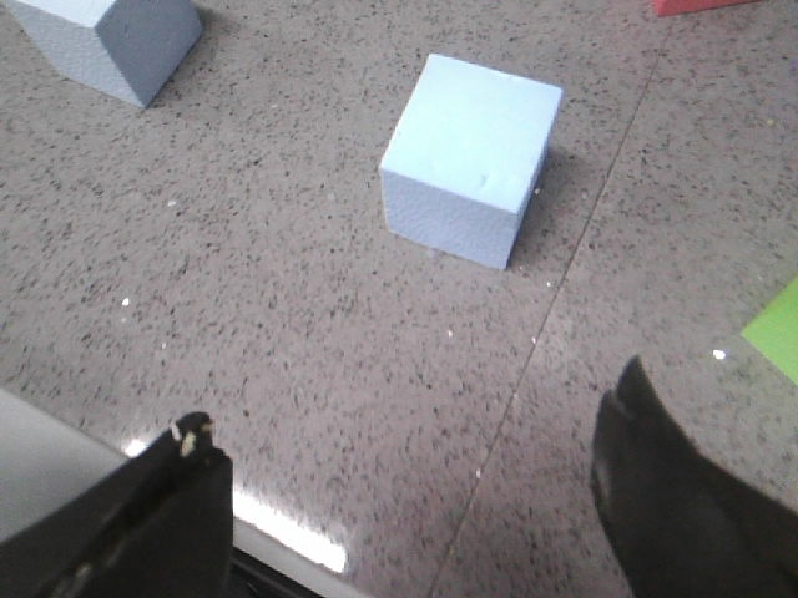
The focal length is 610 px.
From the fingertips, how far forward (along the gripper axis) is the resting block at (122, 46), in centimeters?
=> Close to 22.6 cm.
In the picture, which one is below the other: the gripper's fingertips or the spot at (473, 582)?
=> The spot at (473, 582) appears below the gripper's fingertips in the picture.
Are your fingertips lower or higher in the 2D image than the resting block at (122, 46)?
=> The fingertips are lower in the 2D image.
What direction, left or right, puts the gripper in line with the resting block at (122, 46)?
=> Left, judging by the image.
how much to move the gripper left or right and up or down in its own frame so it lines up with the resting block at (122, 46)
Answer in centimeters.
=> Move 13.8 cm to the left and 7.4 cm up.
